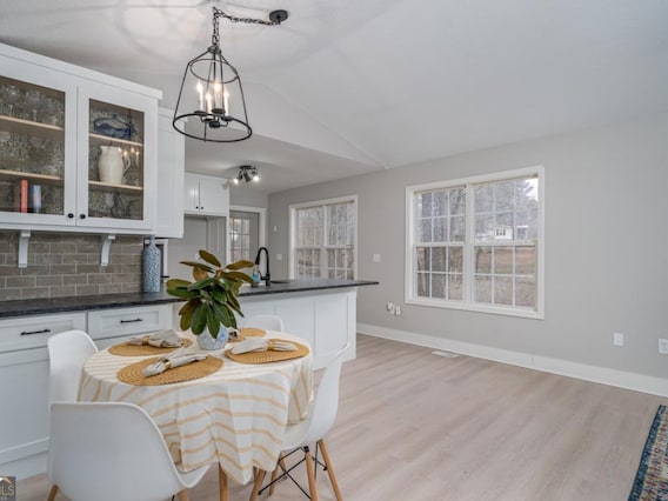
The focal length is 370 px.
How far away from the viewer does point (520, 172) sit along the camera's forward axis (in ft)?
13.4

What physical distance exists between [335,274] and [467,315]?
2.32m

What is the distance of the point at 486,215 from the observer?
4.44m

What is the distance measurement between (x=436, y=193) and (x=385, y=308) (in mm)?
1759

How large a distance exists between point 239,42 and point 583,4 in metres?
2.44

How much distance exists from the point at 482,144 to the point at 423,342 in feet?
8.41

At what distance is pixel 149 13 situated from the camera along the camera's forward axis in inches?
91.5

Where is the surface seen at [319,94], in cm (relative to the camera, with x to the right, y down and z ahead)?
(-16, -161, 379)

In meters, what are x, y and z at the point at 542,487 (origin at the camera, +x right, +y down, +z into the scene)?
(1.10, 1.25, 1.98)

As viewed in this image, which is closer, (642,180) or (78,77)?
(78,77)

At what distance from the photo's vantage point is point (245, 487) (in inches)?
75.4

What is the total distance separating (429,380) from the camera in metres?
3.55

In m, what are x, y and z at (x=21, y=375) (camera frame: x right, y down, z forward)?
(-1.69, 0.68, 1.92)

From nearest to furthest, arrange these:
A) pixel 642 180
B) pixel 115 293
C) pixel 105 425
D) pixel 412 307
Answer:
pixel 105 425 → pixel 115 293 → pixel 642 180 → pixel 412 307

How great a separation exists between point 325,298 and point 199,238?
128 inches

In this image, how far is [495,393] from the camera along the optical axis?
3.25 meters

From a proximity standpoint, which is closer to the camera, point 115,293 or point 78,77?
point 78,77

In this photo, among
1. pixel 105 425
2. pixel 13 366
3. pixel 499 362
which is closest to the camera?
pixel 105 425

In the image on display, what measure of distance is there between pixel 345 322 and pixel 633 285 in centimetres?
270

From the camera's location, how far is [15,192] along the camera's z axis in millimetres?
2155

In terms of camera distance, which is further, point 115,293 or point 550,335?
point 550,335

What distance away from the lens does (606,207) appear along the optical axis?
3.58m

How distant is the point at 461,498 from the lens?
1.87 meters
